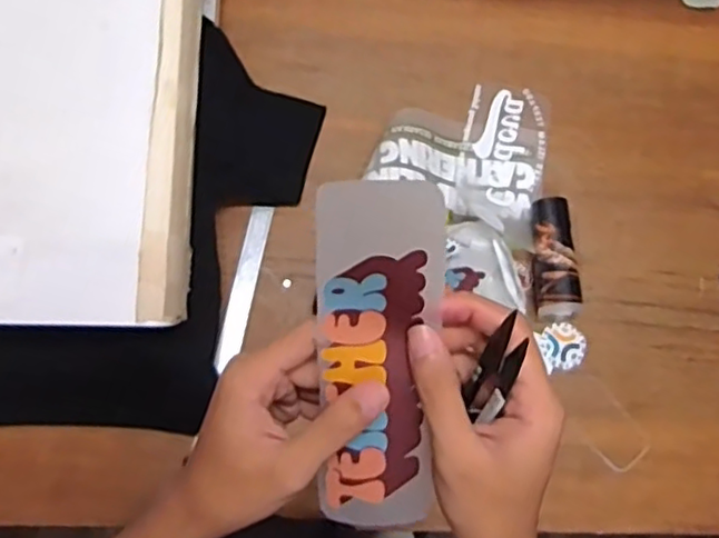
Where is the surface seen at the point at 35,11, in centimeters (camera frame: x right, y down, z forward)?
(-32.8, -26.0, 70.5)

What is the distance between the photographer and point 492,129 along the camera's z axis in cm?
89.4

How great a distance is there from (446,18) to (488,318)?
0.719 m

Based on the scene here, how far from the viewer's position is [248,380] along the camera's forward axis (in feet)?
1.116

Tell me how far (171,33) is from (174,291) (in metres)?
0.262

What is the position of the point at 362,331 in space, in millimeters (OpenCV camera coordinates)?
(1, 30, 337)

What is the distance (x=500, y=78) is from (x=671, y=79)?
0.766ft

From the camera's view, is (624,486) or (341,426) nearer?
(341,426)

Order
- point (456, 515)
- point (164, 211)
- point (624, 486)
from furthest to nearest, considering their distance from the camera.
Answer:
point (624, 486) → point (164, 211) → point (456, 515)

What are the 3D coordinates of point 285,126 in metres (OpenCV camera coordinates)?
(-0.093, -0.179, 0.873)

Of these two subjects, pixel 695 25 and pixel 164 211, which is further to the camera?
pixel 695 25

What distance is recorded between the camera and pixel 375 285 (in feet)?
1.058

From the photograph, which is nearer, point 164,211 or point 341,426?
point 341,426

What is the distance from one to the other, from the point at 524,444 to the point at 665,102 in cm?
75.1

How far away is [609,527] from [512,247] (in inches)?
13.32

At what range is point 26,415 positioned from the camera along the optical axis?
80.9 cm

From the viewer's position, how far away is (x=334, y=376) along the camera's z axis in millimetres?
342

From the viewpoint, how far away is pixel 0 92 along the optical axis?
68.3 cm

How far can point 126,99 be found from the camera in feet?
2.247

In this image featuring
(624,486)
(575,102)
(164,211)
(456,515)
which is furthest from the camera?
(575,102)

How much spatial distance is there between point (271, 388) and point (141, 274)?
0.359m

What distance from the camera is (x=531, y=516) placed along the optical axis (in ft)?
1.103

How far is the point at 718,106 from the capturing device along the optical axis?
3.036ft
